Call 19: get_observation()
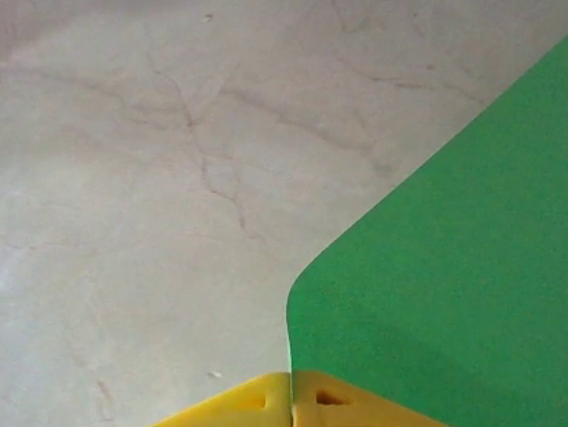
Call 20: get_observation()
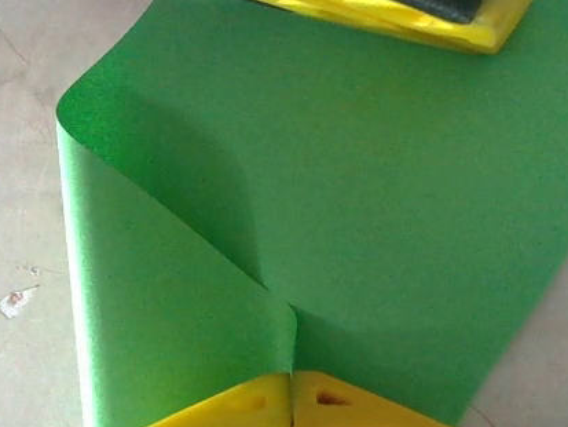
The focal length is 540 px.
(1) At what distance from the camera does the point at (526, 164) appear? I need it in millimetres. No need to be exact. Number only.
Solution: 91
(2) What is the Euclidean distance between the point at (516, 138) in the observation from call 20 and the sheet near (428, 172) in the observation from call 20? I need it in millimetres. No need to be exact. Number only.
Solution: 16
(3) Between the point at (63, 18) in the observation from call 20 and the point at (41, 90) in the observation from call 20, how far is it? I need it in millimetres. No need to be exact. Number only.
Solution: 18
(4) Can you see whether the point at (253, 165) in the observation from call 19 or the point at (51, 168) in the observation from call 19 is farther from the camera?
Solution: point at (51, 168) in the observation from call 19
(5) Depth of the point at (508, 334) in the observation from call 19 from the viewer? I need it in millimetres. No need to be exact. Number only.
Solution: 116
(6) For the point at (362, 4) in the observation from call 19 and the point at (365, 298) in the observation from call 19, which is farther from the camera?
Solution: point at (362, 4) in the observation from call 19
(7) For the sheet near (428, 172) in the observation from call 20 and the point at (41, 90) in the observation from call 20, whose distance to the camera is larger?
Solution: point at (41, 90) in the observation from call 20
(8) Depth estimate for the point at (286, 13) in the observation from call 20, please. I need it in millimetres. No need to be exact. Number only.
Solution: 108
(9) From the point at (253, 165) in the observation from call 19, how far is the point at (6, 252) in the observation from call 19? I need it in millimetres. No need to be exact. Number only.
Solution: 103
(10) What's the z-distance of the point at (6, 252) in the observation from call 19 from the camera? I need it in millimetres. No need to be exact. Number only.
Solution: 206
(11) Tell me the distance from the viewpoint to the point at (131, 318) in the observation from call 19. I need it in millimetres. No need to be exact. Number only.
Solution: 176
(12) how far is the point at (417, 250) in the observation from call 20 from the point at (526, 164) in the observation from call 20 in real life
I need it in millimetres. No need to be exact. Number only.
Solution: 23
